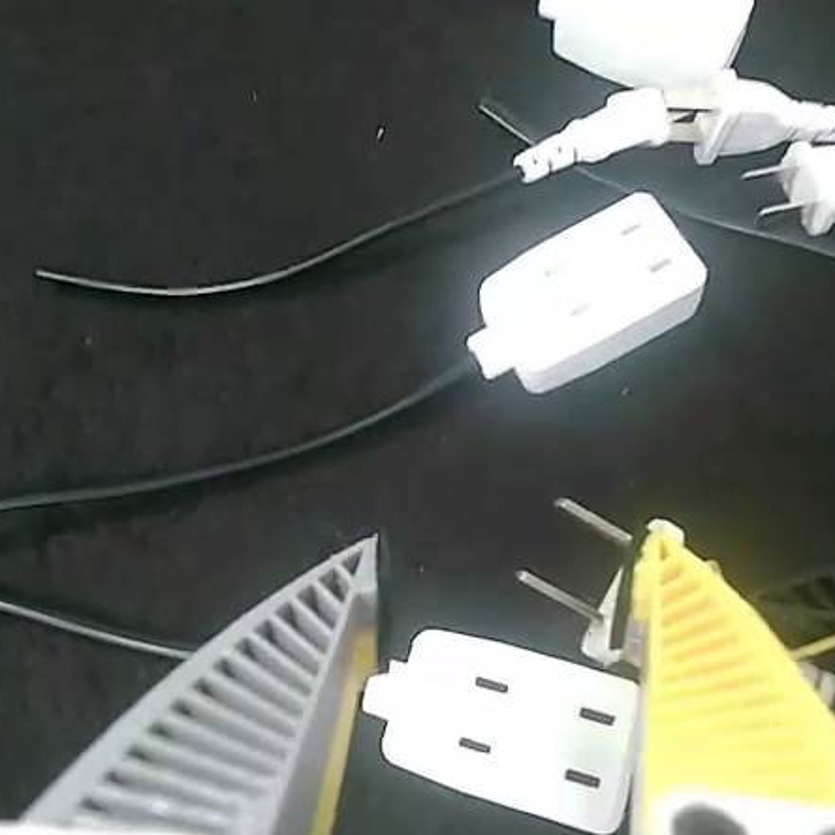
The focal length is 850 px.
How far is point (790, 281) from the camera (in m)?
0.223
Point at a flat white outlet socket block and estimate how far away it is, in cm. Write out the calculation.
Location: (499, 723)
Edges: (480, 798), (527, 649)
Size in the image = √((527 - 480)² + (798 - 649)²) = 156 px
Actual size ≈ 2.9 cm
Distance = focal length · actual size / size in the image = 850 · 2.9 / 156 = 15.8 cm
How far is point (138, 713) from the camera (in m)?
0.085
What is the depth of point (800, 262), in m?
0.225
